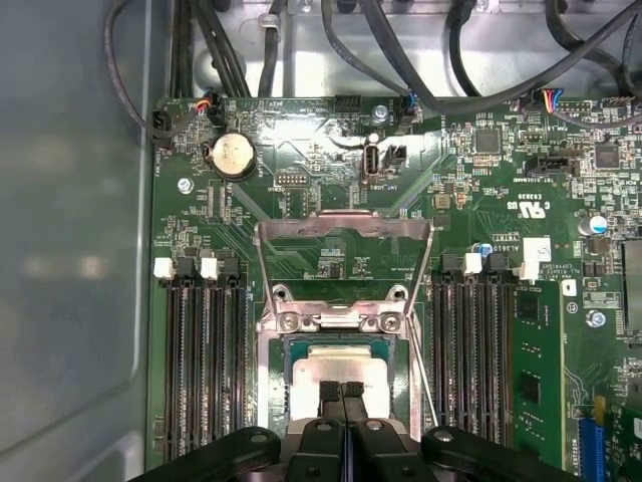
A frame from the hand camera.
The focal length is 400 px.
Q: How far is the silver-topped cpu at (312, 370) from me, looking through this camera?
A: 17.3cm
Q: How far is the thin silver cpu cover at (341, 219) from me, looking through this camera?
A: 12.9cm
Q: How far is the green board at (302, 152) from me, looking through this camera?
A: 19.3cm
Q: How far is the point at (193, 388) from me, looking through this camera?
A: 18.4cm
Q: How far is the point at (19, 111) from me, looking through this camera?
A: 10.7cm
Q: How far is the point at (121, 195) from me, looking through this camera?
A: 16.8cm
